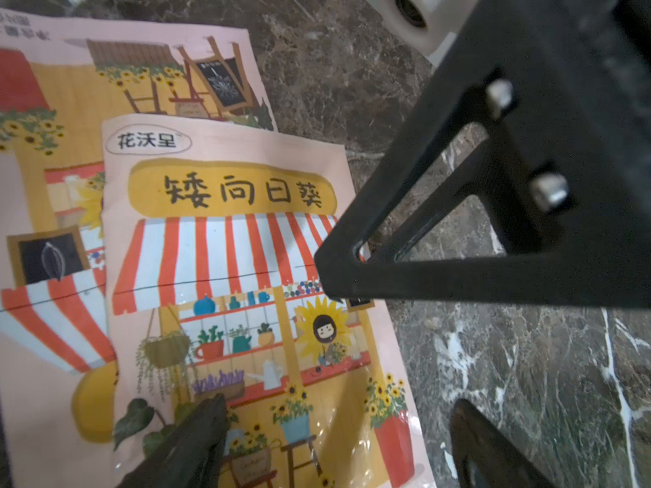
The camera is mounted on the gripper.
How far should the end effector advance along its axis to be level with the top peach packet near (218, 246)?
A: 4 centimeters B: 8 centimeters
A: 4 centimeters
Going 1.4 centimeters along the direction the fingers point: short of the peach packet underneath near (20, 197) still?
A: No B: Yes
B: Yes
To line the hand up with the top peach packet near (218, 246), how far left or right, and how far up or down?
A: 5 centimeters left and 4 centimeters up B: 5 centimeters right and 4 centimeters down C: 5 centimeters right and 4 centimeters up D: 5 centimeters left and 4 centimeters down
A: 5 centimeters left and 4 centimeters up
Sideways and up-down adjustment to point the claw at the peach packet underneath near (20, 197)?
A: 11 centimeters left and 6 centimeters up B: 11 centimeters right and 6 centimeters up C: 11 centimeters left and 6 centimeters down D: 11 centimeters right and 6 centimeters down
A: 11 centimeters left and 6 centimeters up
